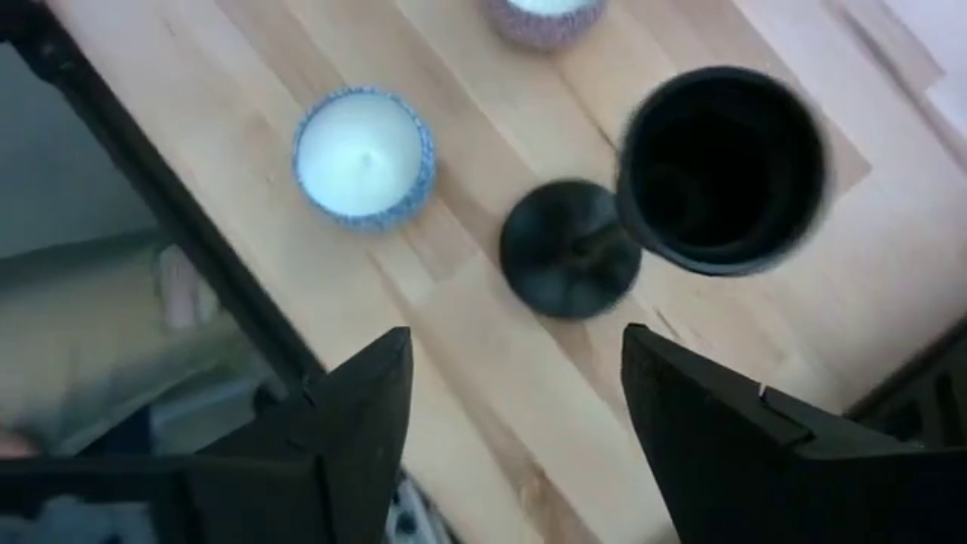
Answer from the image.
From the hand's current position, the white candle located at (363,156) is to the left.
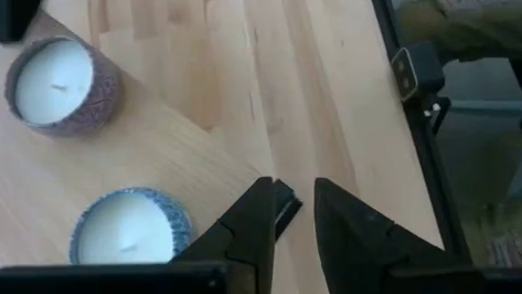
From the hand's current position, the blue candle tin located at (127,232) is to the left.
